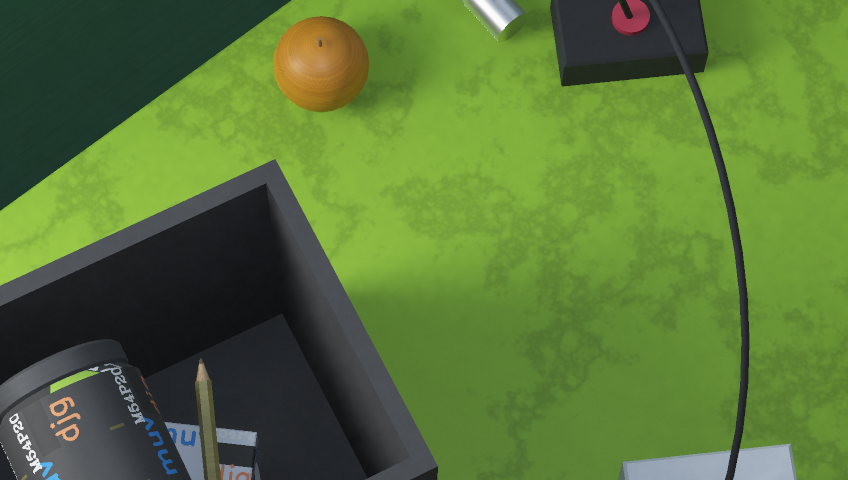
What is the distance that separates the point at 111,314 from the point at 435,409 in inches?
9.15

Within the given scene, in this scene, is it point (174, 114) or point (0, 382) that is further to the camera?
point (174, 114)

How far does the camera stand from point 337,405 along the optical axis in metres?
1.649

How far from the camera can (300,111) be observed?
69.35 inches

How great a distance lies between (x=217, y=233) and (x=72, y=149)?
759 mm

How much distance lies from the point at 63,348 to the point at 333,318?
0.184 m

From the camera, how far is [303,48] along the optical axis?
171.6cm

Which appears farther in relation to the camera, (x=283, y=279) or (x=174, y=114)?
(x=174, y=114)

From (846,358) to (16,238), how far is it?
0.533m

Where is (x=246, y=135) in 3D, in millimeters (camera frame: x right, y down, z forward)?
(-115, -68, 1755)

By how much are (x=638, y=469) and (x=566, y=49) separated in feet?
0.969

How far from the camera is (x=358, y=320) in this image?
1.477 m

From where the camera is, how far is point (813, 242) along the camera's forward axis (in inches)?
68.16

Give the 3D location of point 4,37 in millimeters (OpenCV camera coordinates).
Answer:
(-315, -152, 2027)

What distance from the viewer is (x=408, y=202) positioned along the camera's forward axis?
5.705ft

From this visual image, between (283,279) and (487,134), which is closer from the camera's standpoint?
(283,279)

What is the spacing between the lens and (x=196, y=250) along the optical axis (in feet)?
5.066

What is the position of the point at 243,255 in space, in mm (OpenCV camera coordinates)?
(-106, 9, 1587)

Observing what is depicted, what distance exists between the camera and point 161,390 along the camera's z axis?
5.541ft

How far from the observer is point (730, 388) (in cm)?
169.5

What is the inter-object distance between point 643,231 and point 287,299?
24.3cm
